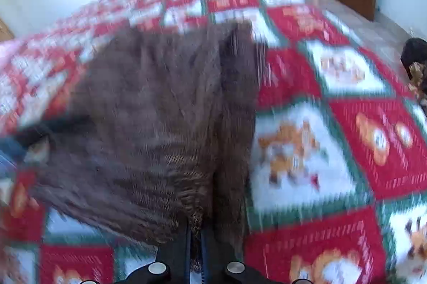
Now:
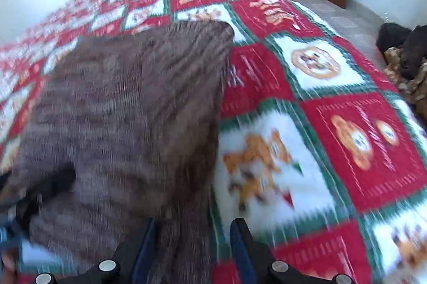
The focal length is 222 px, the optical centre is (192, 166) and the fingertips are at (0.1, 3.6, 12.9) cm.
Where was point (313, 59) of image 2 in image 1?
[340, 65]
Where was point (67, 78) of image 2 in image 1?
[105, 67]
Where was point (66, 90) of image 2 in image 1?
[103, 78]
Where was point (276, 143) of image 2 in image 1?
[307, 132]
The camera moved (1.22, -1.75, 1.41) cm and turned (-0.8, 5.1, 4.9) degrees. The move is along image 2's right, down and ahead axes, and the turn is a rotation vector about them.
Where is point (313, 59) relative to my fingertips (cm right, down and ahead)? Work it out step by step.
Match in image 1: (340, 65)
Lens distortion: too large to triangulate
Depth: about 17.0 cm
Right of the camera: about 11.5 cm
Down from the camera: about -10.2 cm
Offset = (right, down, depth) - fingertips = (11.5, -10.2, 17.0) - (0.1, 3.6, 12.9) = (11.4, -13.8, 4.1) cm
Between the fingers? no
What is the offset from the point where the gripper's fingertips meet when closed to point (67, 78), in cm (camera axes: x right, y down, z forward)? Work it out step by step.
Match in image 1: (105, 67)
Lens distortion: too large to triangulate
Depth: about 18.6 cm
Right of the camera: about -12.7 cm
Down from the camera: about -9.0 cm
Offset = (right, down, depth) - fingertips = (-12.7, -9.0, 18.6) - (0.1, 3.6, 12.9) = (-12.8, -12.6, 5.7) cm
Between the fingers? no
